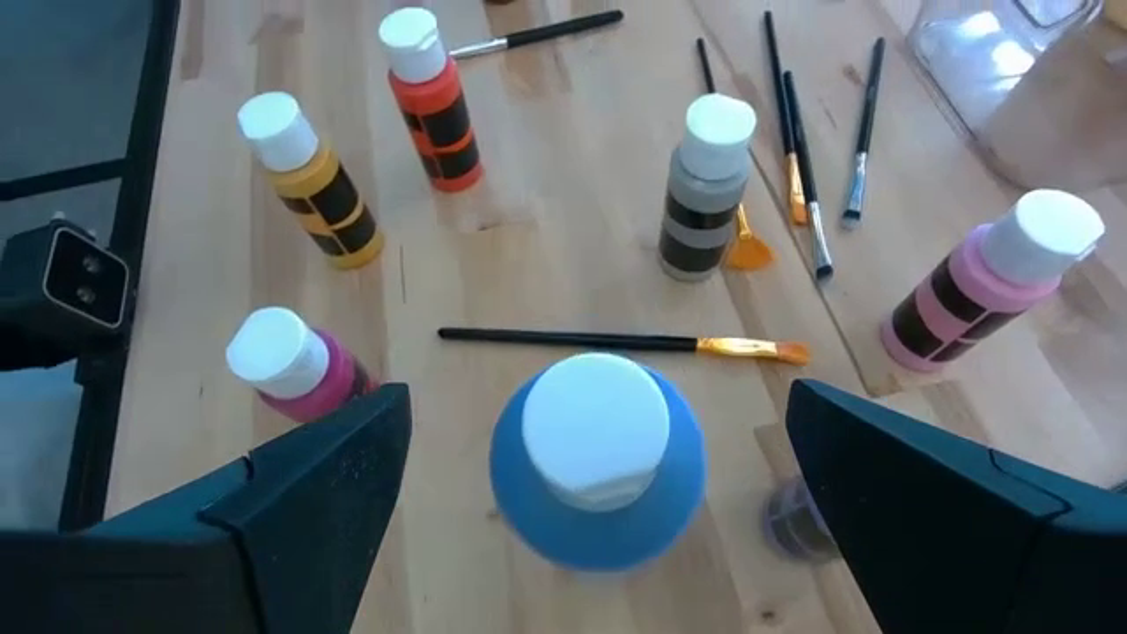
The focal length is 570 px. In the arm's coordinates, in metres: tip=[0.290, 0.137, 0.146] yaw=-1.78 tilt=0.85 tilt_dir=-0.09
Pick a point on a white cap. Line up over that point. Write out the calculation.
White cap: at (596, 411)
Where the gripper would land: (615, 410)
Error right in the image ≈ -0.004 m
Error up in the image ≈ -0.002 m
Image right, in the arm's axes = (cos(yaw), sin(yaw)) = (cos(-1.78), sin(-1.78)) = (-0.208, -0.978)
Image up, in the arm's axes = (-sin(yaw), cos(yaw)) = (0.978, -0.208)
Move = error right × image right + error up × image up = -0.004 × (-0.208, -0.978) + (-0.002) × (0.978, -0.208) = (-0.001, 0.004) m
Target = tip + move = (0.290, 0.137) + (-0.001, 0.004) = (0.289, 0.141) m
Length of the move = √((-0.001)² + 0.004²) = 0.004 m
Lined up before the move (within 0.02 m)? 0.004 < 0.02, so yes
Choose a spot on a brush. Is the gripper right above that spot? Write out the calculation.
Brush: at (726, 346)
Where the gripper would land: (615, 410)
Error right in the image ≈ 0.049 m
Error up in the image ≈ 0.079 m
Image right, in the arm's axes = (cos(yaw), sin(yaw)) = (cos(-1.78), sin(-1.78)) = (-0.208, -0.978)
Image up, in the arm's axes = (-sin(yaw), cos(yaw)) = (0.978, -0.208)
Move = error right × image right + error up × image up = 0.049 × (-0.208, -0.978) + 0.079 × (0.978, -0.208) = (0.067, -0.064) m
Target = tip + move = (0.290, 0.137) + (0.067, -0.064) = (0.357, 0.073) m
Length of the move = √(0.067² + (-0.064)²) = 0.093 m
Lined up (within 0.02 m)? 0.093 ≥ 0.02, so no
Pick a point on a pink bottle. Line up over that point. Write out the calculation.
Pink bottle: at (999, 273)
Where the gripper would land: (615, 410)
Error right in the image ≈ 0.135 m
Error up in the image ≈ 0.071 m
Image right, in the arm's axes = (cos(yaw), sin(yaw)) = (cos(-1.78), sin(-1.78)) = (-0.208, -0.978)
Image up, in the arm's axes = (-sin(yaw), cos(yaw)) = (0.978, -0.208)
Move = error right × image right + error up × image up = 0.135 × (-0.208, -0.978) + 0.071 × (0.978, -0.208) = (0.041, -0.147) m
Target = tip + move = (0.290, 0.137) + (0.041, -0.147) = (0.331, -0.010) m
Length of the move = √(0.041² + (-0.147)²) = 0.153 m
Lined up before the move (within 0.02 m)? 0.153 ≥ 0.02, so no
